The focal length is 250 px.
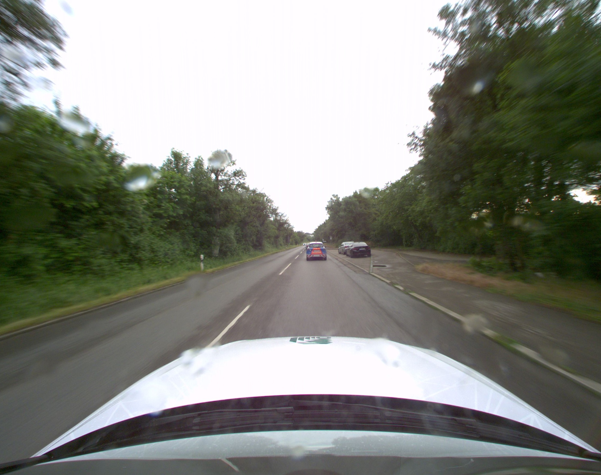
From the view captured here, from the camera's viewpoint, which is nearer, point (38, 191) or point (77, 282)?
point (38, 191)

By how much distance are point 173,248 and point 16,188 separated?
9.69m

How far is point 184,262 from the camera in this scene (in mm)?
18221

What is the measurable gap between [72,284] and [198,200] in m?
14.1

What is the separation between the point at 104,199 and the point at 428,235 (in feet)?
111

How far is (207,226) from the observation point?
75.9 feet

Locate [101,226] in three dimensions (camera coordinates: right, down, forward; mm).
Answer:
(-9690, -524, 12618)

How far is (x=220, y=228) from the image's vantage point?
24.8 metres

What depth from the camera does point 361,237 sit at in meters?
52.7

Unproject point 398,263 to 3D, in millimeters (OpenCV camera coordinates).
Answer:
(5940, 1566, 15067)

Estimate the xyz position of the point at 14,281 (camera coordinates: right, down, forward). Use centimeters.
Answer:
(-902, 137, 820)

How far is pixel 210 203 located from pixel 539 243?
21895 mm

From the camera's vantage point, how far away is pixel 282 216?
66722 millimetres

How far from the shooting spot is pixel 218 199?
21.6 m

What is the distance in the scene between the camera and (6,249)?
8.07m

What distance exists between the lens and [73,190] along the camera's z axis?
11.5 m

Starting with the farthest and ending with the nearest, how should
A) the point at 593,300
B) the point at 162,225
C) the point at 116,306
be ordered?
the point at 162,225 → the point at 116,306 → the point at 593,300

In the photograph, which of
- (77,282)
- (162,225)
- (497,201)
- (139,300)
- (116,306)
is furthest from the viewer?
(162,225)

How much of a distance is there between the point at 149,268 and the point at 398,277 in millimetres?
13413

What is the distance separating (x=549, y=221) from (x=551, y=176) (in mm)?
1507

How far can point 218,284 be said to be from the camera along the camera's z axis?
10.2m

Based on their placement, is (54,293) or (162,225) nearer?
(54,293)

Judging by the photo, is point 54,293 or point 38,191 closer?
point 54,293
